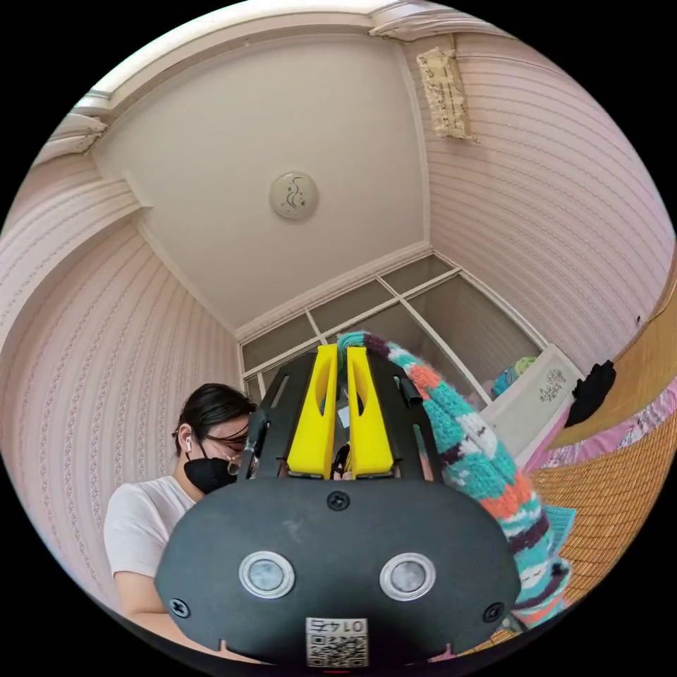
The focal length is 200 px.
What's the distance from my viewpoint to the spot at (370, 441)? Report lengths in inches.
Its depth is about 2.6 inches.
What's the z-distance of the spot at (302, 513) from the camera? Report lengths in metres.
About 0.041 metres from the camera.
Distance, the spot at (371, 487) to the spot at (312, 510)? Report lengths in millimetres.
It's about 17 millimetres.
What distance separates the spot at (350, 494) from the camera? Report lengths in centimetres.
Around 4.5 centimetres.
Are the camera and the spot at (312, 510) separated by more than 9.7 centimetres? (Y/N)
N
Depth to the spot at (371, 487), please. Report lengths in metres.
The spot at (371, 487) sits about 0.047 metres away.
